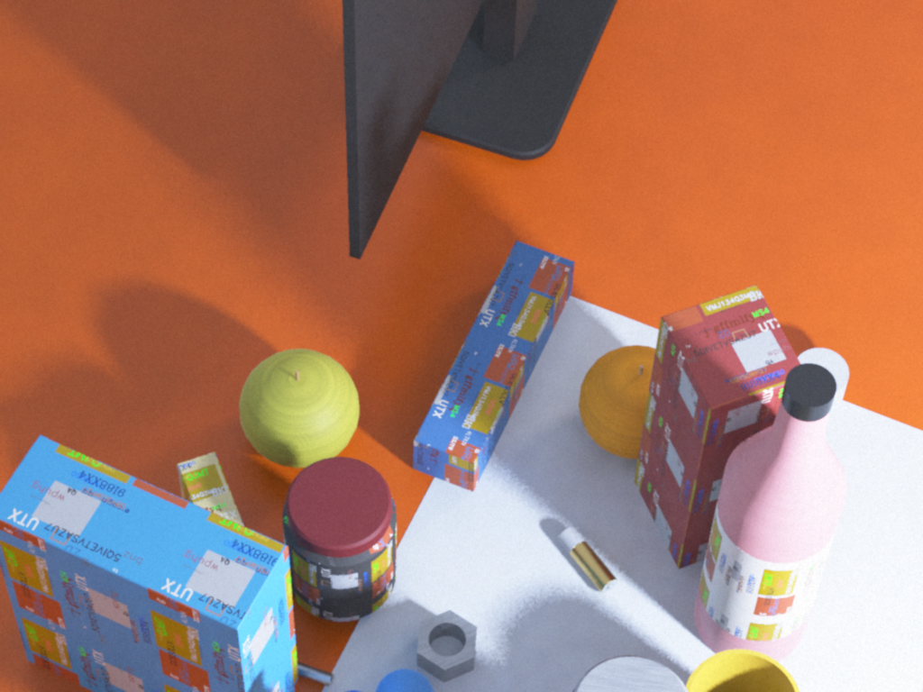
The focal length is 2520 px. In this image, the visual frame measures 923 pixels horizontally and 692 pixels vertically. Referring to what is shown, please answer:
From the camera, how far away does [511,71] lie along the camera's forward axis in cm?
195.2

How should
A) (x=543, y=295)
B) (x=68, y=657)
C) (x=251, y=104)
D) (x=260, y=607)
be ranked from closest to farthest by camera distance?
(x=260, y=607)
(x=68, y=657)
(x=543, y=295)
(x=251, y=104)

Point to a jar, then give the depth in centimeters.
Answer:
(341, 539), 162.1 centimeters

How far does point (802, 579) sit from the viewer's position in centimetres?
159.6

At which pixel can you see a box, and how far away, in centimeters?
(493, 366), 177.0 centimeters

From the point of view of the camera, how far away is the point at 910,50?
1.984 metres

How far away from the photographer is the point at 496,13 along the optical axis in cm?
191.7

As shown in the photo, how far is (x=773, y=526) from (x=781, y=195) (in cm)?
43.6

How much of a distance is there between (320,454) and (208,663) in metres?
0.232

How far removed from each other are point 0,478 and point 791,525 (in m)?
0.570

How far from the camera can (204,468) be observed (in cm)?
168.4

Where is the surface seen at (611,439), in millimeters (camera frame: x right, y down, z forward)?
(103, 64, 1737)

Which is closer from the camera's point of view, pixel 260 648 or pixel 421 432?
pixel 260 648

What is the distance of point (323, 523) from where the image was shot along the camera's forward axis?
162.7 centimetres

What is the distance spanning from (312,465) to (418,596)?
0.134 m

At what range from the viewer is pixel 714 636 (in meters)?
1.684

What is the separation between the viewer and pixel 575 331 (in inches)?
72.31

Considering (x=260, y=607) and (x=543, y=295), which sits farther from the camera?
(x=543, y=295)

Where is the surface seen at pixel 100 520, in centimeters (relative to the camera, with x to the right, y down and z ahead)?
(-21.6, 10.5, 151.3)
